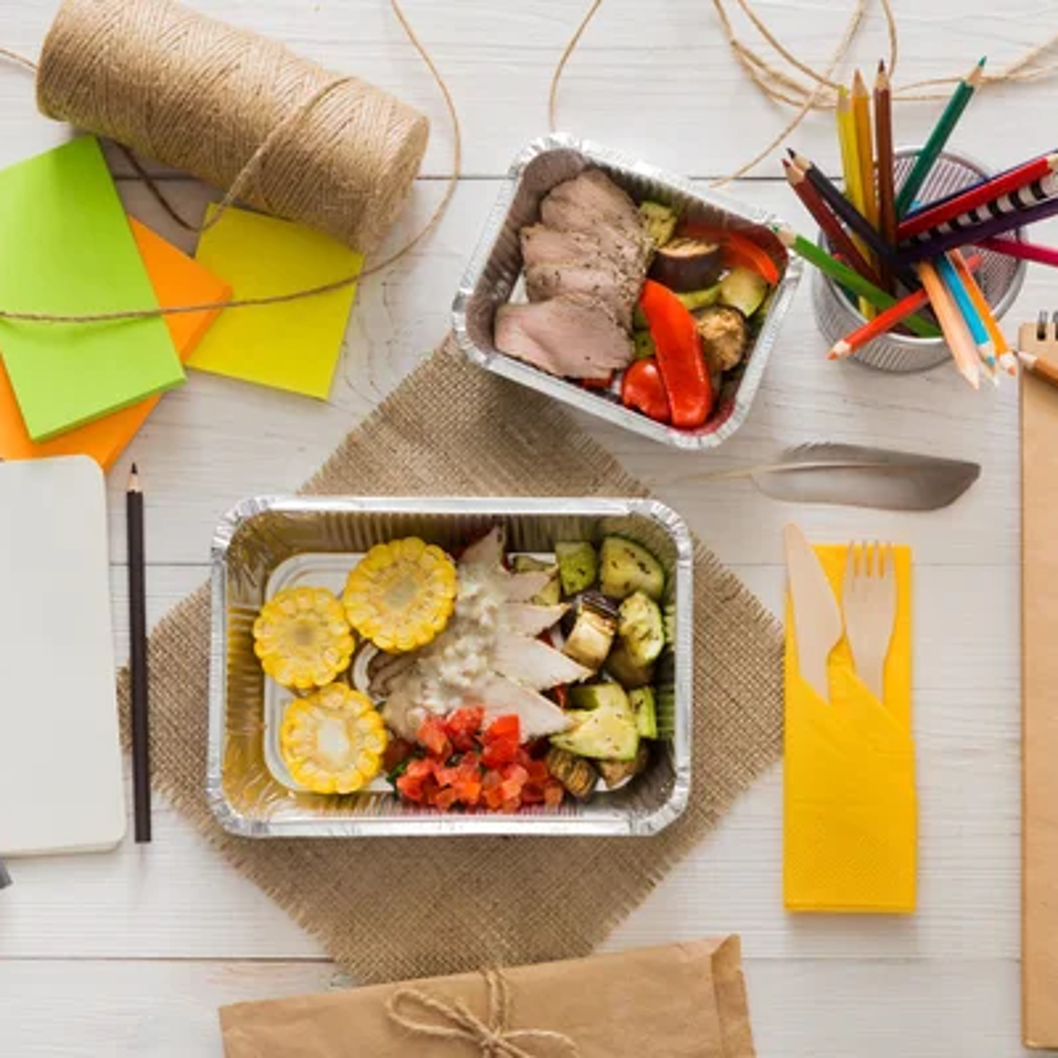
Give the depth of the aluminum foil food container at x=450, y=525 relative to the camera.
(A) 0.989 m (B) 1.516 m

(A)

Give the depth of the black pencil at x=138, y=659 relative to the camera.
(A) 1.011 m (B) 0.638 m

(A)

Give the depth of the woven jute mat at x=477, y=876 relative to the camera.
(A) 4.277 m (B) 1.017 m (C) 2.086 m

(B)

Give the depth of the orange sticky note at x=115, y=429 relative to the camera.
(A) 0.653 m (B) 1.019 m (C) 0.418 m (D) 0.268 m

(B)

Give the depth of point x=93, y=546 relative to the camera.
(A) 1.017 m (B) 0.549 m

(A)

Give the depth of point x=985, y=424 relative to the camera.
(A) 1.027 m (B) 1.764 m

(A)

